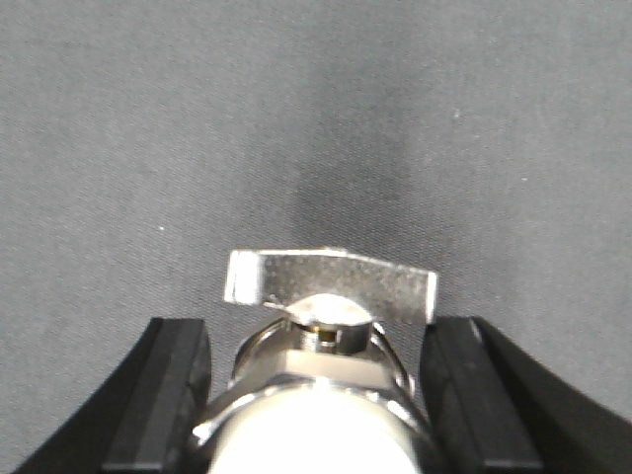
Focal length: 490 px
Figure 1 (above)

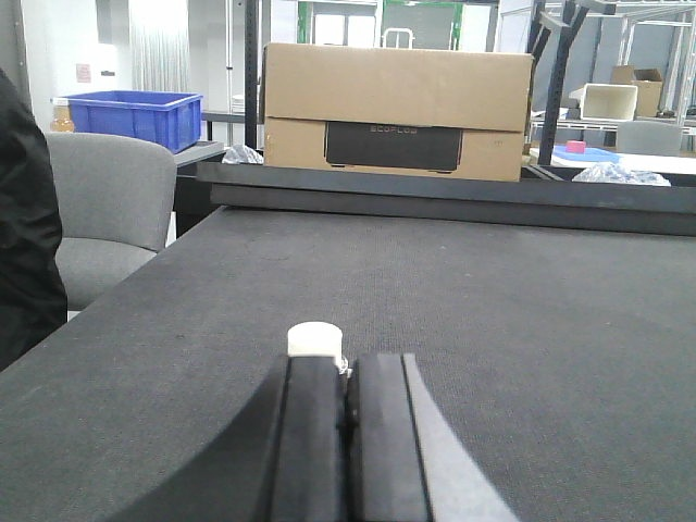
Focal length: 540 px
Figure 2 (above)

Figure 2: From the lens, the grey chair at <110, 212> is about 114.4 centimeters away.
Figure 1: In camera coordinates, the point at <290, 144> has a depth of 28.4 centimeters.
